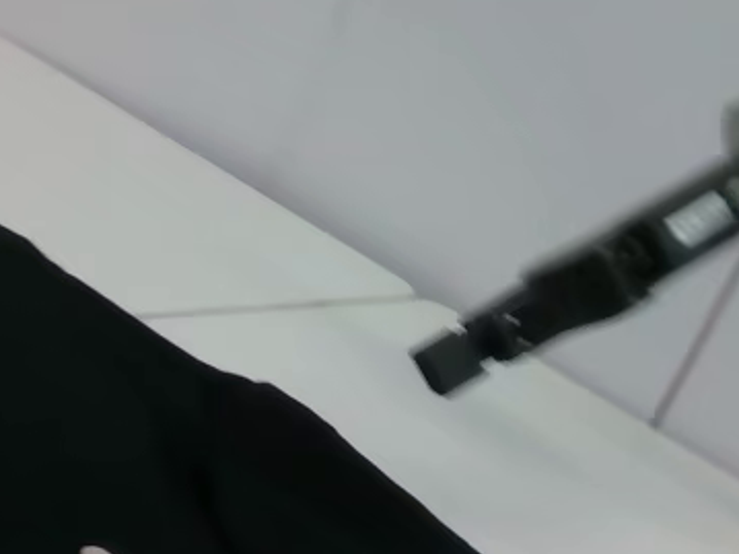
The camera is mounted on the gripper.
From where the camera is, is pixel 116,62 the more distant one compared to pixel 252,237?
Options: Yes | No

Yes

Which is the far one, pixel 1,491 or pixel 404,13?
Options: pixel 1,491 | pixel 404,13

pixel 404,13

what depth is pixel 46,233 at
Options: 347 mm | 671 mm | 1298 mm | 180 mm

671 mm

